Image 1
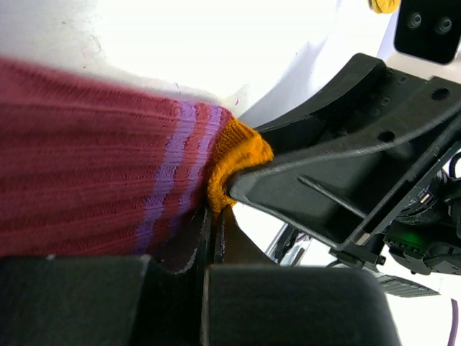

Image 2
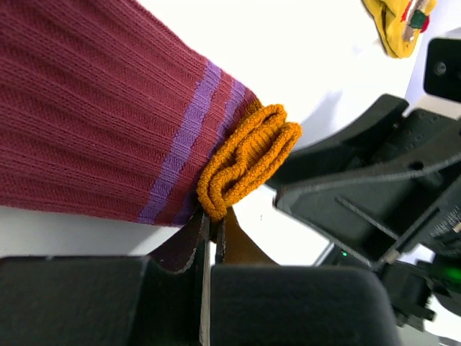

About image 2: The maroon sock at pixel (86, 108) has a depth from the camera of 93 millimetres.
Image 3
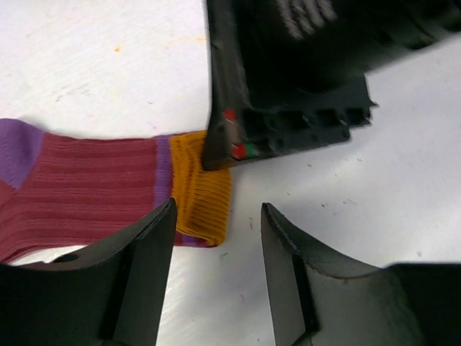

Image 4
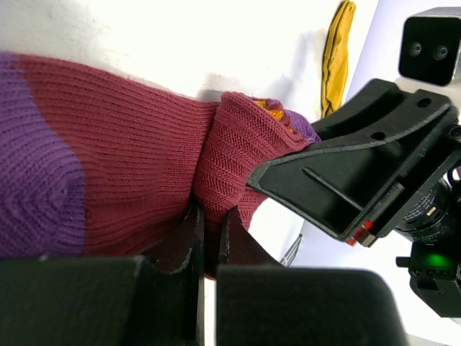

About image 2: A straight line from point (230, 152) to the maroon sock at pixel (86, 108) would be 67 millimetres long.
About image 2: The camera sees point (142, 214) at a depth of 127 millimetres.
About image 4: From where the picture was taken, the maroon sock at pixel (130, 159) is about 100 millimetres away.
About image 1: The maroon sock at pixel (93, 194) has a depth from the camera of 86 millimetres.
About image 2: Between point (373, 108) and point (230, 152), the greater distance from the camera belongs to point (373, 108).
